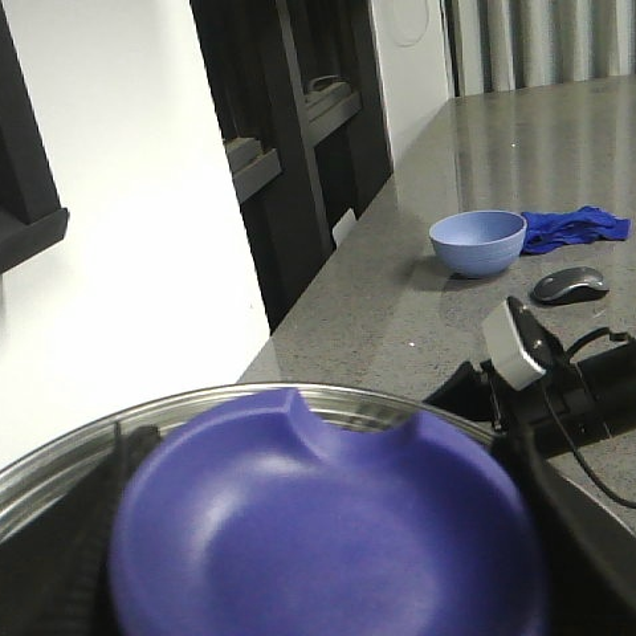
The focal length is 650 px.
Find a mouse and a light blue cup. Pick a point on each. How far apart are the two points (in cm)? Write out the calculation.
Mouse: pixel (570, 285), depth ~ 86.2 cm
Light blue cup: pixel (486, 245), depth ~ 92.3 cm
Offset across the image ~ 11.1 cm
Depth offset = 92.3 - 86.2 = 6.1 cm
Distance = sqrt(offset across the image**2 + depth offset**2) = sqrt(11.1**2 + 6.1**2) = 12.7 cm
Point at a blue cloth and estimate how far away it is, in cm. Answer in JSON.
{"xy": [590, 224], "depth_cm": 104.1}
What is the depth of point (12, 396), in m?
0.502
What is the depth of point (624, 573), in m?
0.069
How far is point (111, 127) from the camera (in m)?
0.615
